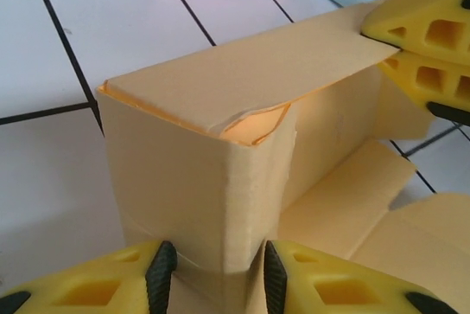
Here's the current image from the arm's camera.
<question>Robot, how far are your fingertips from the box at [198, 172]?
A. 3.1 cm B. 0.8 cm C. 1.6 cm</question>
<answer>A.</answer>
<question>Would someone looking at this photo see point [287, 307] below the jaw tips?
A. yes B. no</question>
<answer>A.</answer>
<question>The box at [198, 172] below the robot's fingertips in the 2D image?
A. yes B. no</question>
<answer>B.</answer>
